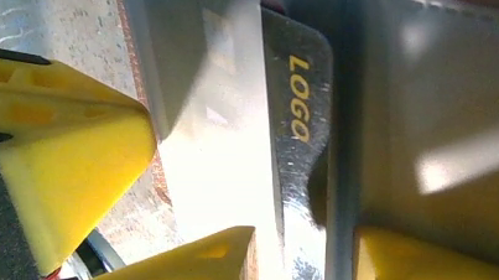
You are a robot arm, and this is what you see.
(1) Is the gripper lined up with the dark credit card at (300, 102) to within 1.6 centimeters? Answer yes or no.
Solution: No
